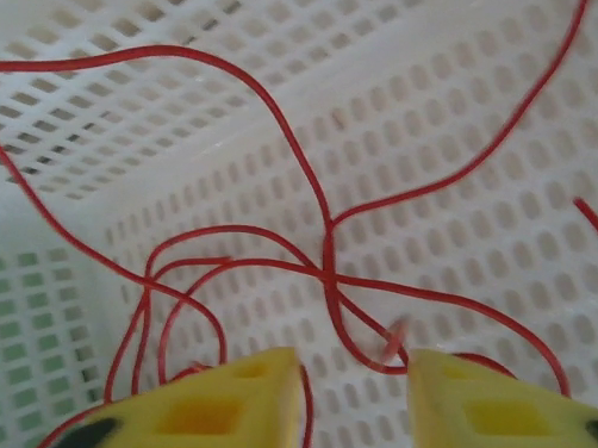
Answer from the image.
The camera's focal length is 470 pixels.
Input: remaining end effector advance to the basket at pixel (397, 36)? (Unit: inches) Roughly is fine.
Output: 5 inches
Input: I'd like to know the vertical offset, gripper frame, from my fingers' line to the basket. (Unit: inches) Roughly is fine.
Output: up 2 inches
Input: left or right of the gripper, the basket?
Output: right
